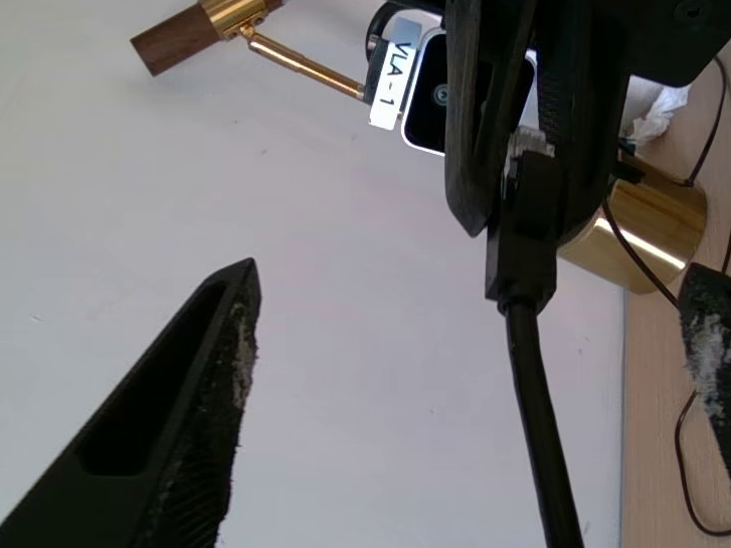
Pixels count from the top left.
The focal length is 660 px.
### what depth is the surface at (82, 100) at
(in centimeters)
The depth is 57.0cm.

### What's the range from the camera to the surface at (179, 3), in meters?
Looks like 0.676m.

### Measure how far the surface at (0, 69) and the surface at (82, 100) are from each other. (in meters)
Looks like 0.063m.

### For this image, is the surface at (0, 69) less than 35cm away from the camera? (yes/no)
No

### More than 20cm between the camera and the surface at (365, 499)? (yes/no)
Yes

